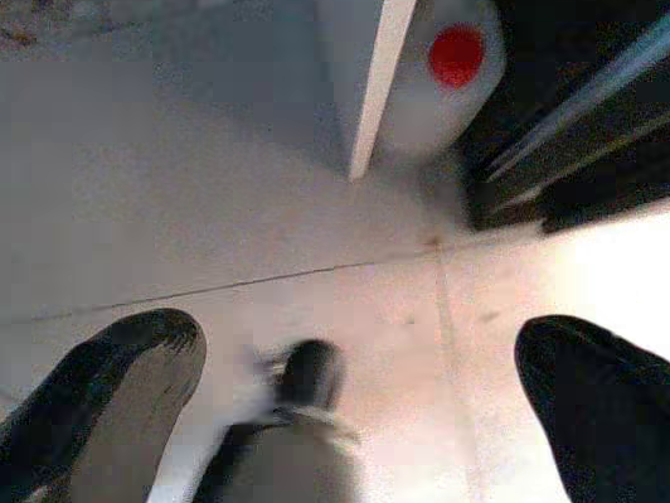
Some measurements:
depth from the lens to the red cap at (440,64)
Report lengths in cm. 44.0 centimetres
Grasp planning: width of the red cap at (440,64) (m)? 0.046 metres
